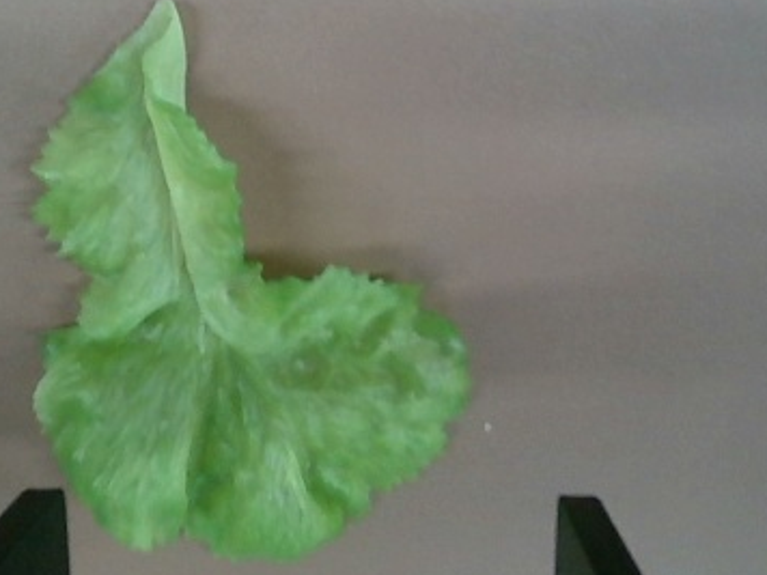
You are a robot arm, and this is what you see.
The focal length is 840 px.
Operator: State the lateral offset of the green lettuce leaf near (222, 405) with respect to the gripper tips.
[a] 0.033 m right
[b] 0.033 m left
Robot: b
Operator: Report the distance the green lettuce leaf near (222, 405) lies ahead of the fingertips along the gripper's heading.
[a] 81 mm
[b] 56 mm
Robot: a
